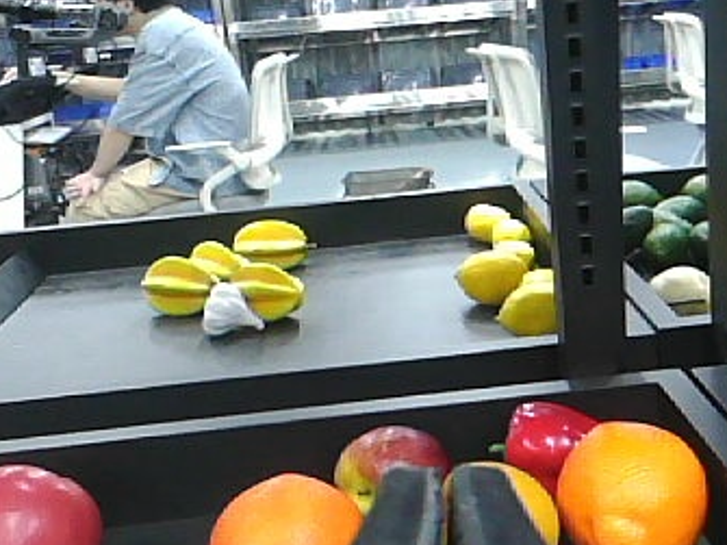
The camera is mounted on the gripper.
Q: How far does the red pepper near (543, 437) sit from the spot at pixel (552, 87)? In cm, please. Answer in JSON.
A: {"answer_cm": 25.5}
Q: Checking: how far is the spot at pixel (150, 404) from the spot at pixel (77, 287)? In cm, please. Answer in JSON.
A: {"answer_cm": 67.4}
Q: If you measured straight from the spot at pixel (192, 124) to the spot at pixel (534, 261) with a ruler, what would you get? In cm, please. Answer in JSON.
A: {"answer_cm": 225.7}
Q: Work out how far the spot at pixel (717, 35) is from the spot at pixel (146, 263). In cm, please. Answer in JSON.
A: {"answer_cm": 102.3}
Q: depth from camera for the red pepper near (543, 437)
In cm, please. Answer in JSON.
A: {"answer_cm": 74.5}
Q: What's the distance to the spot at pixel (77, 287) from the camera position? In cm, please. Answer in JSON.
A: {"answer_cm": 153.9}
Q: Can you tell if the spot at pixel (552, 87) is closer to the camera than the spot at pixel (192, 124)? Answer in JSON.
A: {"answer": true}
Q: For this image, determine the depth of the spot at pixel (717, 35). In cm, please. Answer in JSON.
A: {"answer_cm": 78.1}
